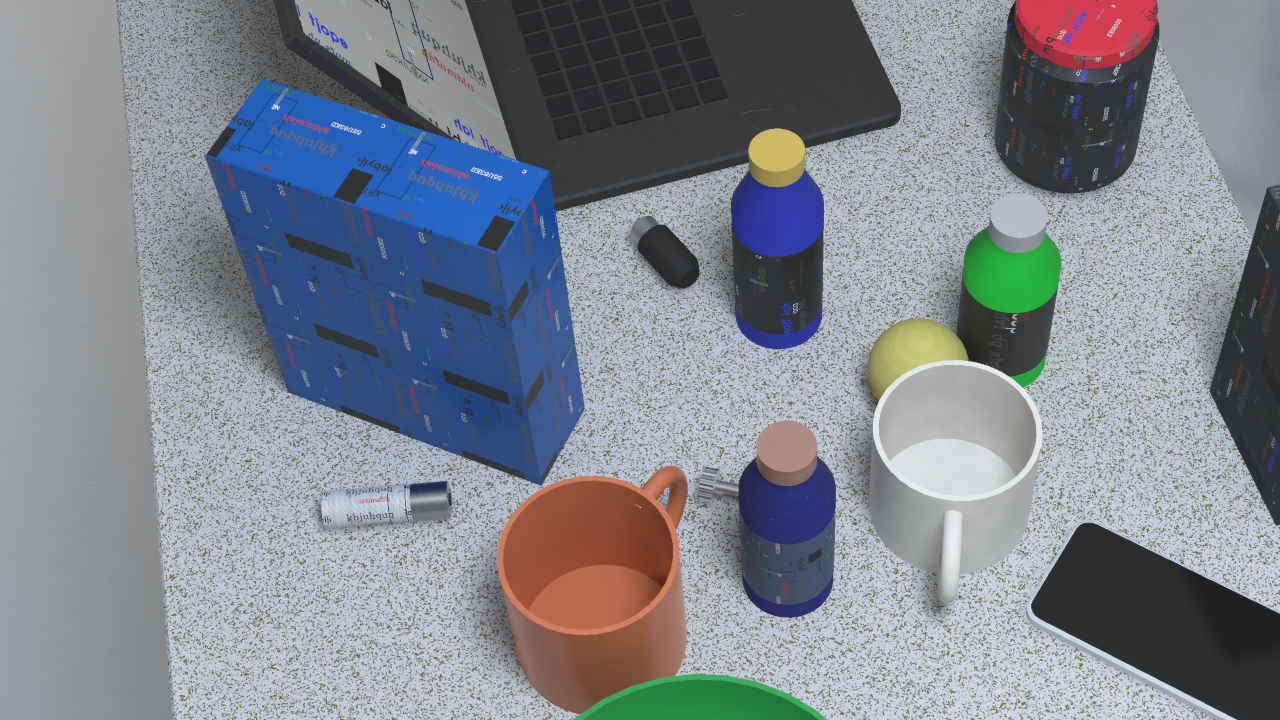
Give me the range from the camera to the plug at (665, 252). In centimeters, please. Reply in plain English. About 125.2 cm.
How far is the mug at (954, 454) from where the picture was taken (centimeters)? Reply in plain English. Roughly 118.1 cm.
how far away is the bottle at (1010, 290) from the camera in this shot
In centimeters, please. Reply in plain English. Close to 113.3 cm.
How far from the mug at (954, 454) is the bottle at (1010, 290) (centimeters)? Reply in plain English. Roughly 10.4 cm in a straight line.
Tell me the distance from the viewpoint to the point at (707, 276). In centimeters, please. Reply in plain English. The point at (707, 276) sits about 126.8 cm away.
Is the camera closer to the point at (135, 320) than to the point at (504, 394)? Reply YES or NO. NO
How far from the plug at (665, 252) is the point at (135, 320) (centimeters)? Reply in plain English. It comes to 102.7 cm.
What's the z-distance of the point at (771, 269) from the camera (centimeters)? Reply in plain English. Approximately 117.2 cm.
